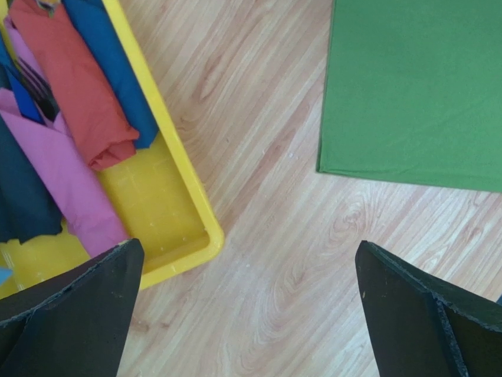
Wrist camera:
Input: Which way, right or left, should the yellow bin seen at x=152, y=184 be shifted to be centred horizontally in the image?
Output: right
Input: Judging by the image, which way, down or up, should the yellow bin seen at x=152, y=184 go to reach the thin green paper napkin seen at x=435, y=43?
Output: up
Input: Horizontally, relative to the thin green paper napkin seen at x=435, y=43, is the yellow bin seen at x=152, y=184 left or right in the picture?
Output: left
